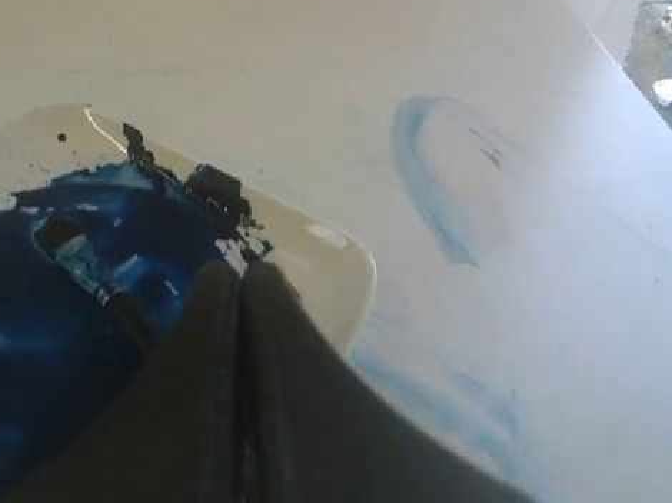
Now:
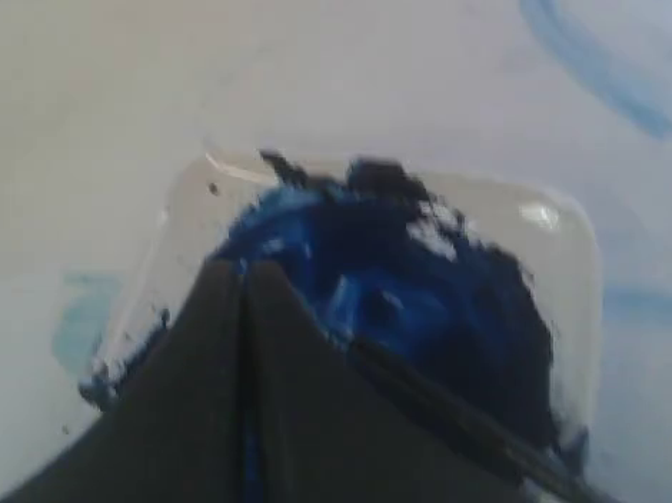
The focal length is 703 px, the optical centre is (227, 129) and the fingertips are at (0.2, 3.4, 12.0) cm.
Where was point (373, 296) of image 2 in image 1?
[155, 279]
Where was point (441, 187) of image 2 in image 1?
[263, 217]
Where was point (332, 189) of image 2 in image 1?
[168, 184]
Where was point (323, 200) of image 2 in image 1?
[155, 189]
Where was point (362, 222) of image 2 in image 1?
[178, 220]
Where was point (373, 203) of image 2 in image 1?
[197, 209]
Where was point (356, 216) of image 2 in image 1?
[176, 214]
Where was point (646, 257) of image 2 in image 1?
[406, 338]
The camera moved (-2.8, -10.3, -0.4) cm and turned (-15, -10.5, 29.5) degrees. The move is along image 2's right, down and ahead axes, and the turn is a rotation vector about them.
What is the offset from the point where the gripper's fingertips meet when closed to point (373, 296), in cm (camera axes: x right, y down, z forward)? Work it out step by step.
Match in image 1: (155, 279)
Lens distortion: small
With the camera's turn undone = (155, 279) rotated by (15, 10.5, -29.5) degrees = (315, 84)
Shift in y = 84 - 296 = -212 px
Pixels from centre = 84 - 129 = -45 px
Depth = (focal length * move down - pixels from centre * move ahead) / shift = (703 * (-10.3) - (-45) * (-0.4)) / (-212) = (-7240.9 - 18) / (-212) = -7258.9 / (-212) = 34.2 cm
Right of the camera = (x - centre x) * depth / focal length = (373 - 227) * 34.2 / 703 = 7.1 cm
Down from the camera = (y - centre y) * depth / focal length = (296 - 129) * 34.2 / 703 = 8.1 cm
Offset = (right, down, depth) - fingertips = (7.1, 8.1, 34.2) - (0.2, 3.4, 12.0) = (6.9, 4.7, 22.2) cm
Would the fingertips close on that exact spot? no
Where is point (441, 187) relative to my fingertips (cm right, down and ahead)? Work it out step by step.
Match in image 1: (263, 217)
Lens distortion: small
With the camera's turn undone = (263, 217) rotated by (15, 10.5, -29.5) degrees = (383, -25)
Shift in y = -25 - 187 = -212 px
Pixels from centre = -25 - 129 = -154 px
Depth = (focal length * move down - pixels from centre * move ahead) / shift = (703 * (-10.3) - (-154) * (-0.4)) / (-212) = (-7240.9 - 61.6) / (-212) = -7302.5 / (-212) = 34.4 cm
Right of the camera = (x - centre x) * depth / focal length = (441 - 227) * 34.4 / 703 = 10.5 cm
Down from the camera = (y - centre y) * depth / focal length = (187 - 129) * 34.4 / 703 = 2.8 cm
Offset = (right, down, depth) - fingertips = (10.5, 2.8, 34.4) - (0.2, 3.4, 12.0) = (10.3, -0.6, 22.4) cm
Would the fingertips close on that exact spot? no
